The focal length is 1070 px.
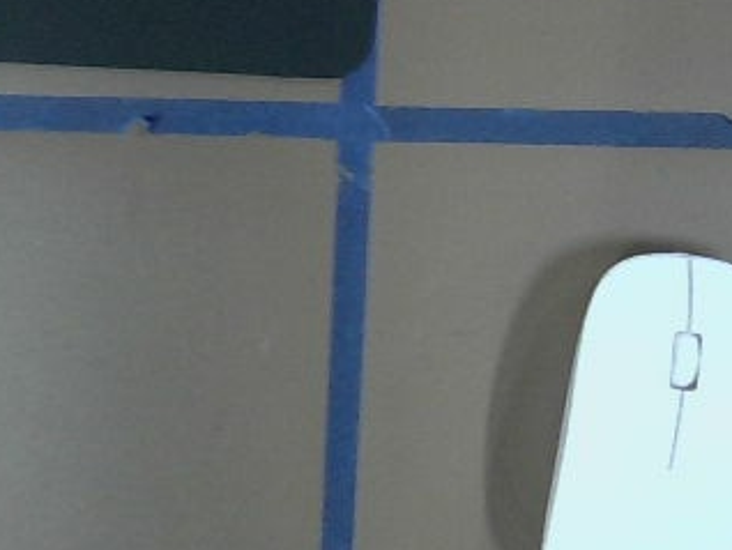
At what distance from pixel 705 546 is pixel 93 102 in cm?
21.1

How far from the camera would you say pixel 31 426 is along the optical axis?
31.0 centimetres

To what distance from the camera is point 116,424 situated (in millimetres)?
312

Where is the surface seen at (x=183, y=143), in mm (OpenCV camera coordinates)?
(-51, -36, 293)

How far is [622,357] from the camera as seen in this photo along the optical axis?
11.68 inches

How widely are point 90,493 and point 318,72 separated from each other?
0.141 m

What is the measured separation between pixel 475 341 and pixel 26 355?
0.130 metres

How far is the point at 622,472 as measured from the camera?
302mm

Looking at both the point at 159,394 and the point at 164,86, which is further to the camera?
the point at 159,394

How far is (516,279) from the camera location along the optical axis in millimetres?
308

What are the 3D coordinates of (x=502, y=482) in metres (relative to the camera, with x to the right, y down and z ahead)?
(0.041, 0.062, 0.324)

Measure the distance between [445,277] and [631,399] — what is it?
0.061 meters

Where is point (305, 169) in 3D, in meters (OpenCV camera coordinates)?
(-0.017, -0.030, 0.296)

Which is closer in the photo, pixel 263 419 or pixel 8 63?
pixel 8 63

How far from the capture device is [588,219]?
0.305 meters

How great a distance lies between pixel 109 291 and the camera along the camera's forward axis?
30.2 centimetres

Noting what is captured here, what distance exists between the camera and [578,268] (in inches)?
12.14

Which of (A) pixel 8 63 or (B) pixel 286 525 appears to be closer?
(A) pixel 8 63

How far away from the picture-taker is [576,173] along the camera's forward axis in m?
0.301

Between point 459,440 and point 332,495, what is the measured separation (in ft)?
0.135

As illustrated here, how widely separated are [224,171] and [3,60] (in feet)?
0.219
